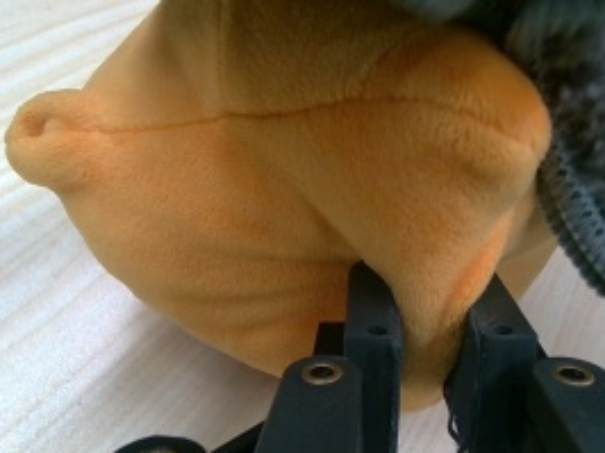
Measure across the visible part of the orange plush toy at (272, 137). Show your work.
Actual size ≈ 7.7 cm
Opposite edges: (134, 29), (476, 297)
Apparent size = √((476 − 134)² + (297 − 29)²) = 434 px
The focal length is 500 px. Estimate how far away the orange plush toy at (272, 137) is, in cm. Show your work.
Depth = focal length × actual size / apparent size = 500 × 7.7 / 434 = 8.9 cm
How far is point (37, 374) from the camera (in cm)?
14.0
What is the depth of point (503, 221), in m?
0.08
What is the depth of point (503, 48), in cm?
7.2
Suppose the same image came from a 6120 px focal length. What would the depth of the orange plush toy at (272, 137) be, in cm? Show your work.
Depth = focal length × actual size / apparent size = 6120 × 7.7 / 434 = 108.6 cm
